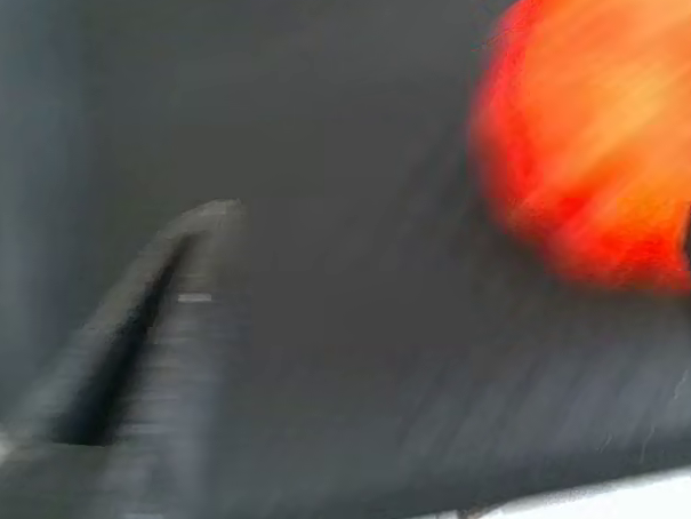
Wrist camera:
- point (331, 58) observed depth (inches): 9.8
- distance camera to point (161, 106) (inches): 10.0
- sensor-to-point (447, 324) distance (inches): 8.8
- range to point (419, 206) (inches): 9.1
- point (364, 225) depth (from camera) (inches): 9.2
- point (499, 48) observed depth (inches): 9.4
